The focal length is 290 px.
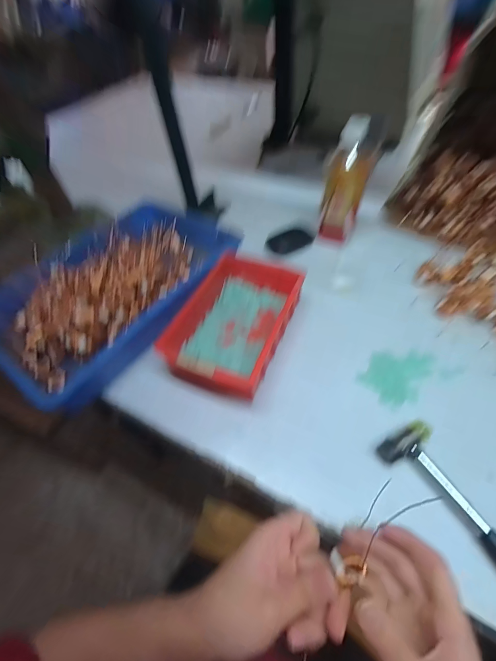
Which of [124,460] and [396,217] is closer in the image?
[396,217]

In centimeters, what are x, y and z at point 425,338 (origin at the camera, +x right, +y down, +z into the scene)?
(24.7, 1.1, 40.7)

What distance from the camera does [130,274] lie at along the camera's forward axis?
1.485 ft

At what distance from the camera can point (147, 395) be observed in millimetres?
392

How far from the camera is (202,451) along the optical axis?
34.2 centimetres

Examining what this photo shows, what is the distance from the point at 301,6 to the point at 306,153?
295mm

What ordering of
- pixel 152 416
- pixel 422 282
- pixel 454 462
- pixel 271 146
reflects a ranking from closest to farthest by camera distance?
pixel 454 462 → pixel 152 416 → pixel 422 282 → pixel 271 146

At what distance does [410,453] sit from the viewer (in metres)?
0.309

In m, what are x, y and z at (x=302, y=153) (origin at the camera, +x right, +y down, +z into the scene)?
(0.159, -0.518, 0.857)

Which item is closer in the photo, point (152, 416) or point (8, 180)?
point (152, 416)

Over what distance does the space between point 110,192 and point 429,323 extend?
68.9cm

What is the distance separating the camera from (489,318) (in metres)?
0.407

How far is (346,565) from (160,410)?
0.868 ft

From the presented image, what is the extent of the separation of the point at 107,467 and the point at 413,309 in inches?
41.55

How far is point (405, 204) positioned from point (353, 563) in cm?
54.7

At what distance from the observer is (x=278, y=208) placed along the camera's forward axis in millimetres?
640

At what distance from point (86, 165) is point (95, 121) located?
0.093 metres

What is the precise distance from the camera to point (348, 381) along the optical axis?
1.267 feet

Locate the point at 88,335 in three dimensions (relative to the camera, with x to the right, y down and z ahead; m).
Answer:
(-0.215, 0.006, 0.396)

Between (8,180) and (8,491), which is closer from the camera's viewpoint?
(8,180)

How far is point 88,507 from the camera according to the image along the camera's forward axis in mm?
983

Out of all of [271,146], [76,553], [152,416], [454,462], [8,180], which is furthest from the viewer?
[76,553]

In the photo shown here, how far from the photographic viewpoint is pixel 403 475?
30.3cm
